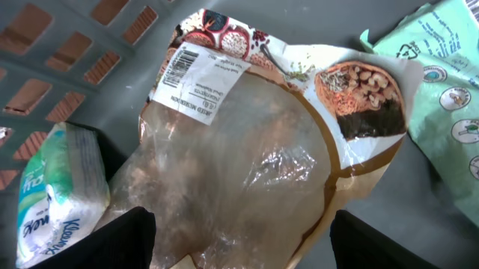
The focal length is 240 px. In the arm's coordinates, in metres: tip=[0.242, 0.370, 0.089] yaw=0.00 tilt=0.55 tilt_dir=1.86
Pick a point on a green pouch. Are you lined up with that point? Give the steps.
Green pouch: pixel (441, 97)
Going straight down, the gripper lands at: (243, 211)
Error right in the image: about 0.098 m
Error up in the image: about 0.056 m
Image right, in the arm's axes = (cos(yaw), sin(yaw)) = (cos(0.00), sin(0.00)) = (1.000, 0.000)
Image up, in the arm's axes = (-sin(yaw), cos(yaw)) = (0.000, 1.000)
Move = error right * image right + error up * image up = 0.098 * (1.000, 0.000) + 0.056 * (0.000, 1.000) = (0.098, 0.056) m
Goal = tip + move = (0.242, 0.370) + (0.098, 0.056) = (0.340, 0.426) m
Distance to move = sqrt(0.098^2 + 0.056^2) = 0.113 m
Lined up (within 0.02 m)? 0.113 >= 0.02, so no
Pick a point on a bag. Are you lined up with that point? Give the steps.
Bag: pixel (247, 164)
Going straight down, the gripper lands at: (243, 211)
Error right in the image: about 0.001 m
Error up in the image: about 0.021 m
Image right, in the arm's axes = (cos(yaw), sin(yaw)) = (cos(0.00), sin(0.00)) = (1.000, 0.000)
Image up, in the arm's axes = (-sin(yaw), cos(yaw)) = (0.000, 1.000)
Move = error right * image right + error up * image up = 0.001 * (1.000, 0.000) + 0.021 * (0.000, 1.000) = (0.001, 0.021) m
Goal = tip + move = (0.242, 0.370) + (0.001, 0.021) = (0.243, 0.391) m
Distance to move = sqrt(0.001^2 + 0.021^2) = 0.021 m
Lined up (within 0.02 m)? 0.021 >= 0.02, so no
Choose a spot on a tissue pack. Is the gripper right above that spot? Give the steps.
Tissue pack: pixel (56, 193)
Going straight down, the gripper lands at: (243, 211)
Error right in the image: about -0.094 m
Error up in the image: about 0.005 m
Image right, in the arm's axes = (cos(yaw), sin(yaw)) = (cos(0.00), sin(0.00)) = (1.000, 0.000)
Image up, in the arm's axes = (-sin(yaw), cos(yaw)) = (0.000, 1.000)
Move = error right * image right + error up * image up = -0.094 * (1.000, 0.000) + 0.005 * (0.000, 1.000) = (-0.094, 0.005) m
Goal = tip + move = (0.242, 0.370) + (-0.094, 0.005) = (0.148, 0.375) m
Distance to move = sqrt((-0.094)^2 + 0.005^2) = 0.094 m
Lined up (within 0.02 m)? 0.094 >= 0.02, so no
